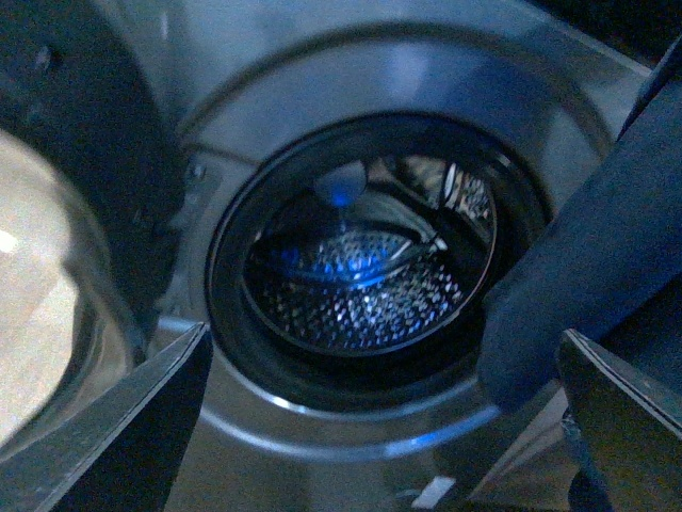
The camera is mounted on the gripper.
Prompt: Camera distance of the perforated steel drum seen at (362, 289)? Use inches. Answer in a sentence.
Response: The perforated steel drum seen at (362, 289) appears at a camera distance of 34.6 in.

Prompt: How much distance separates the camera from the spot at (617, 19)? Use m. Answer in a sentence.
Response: The spot at (617, 19) appears at a camera distance of 0.322 m.

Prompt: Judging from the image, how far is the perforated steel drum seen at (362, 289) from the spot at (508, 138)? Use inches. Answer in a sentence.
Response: distance from the perforated steel drum seen at (362, 289) to the spot at (508, 138) is roughly 21.3 in

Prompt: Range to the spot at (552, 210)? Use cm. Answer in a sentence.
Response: The z-distance from the camera to the spot at (552, 210) is 43.1 cm.

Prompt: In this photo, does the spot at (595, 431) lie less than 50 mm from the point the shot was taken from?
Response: no

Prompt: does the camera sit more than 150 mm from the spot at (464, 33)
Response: yes

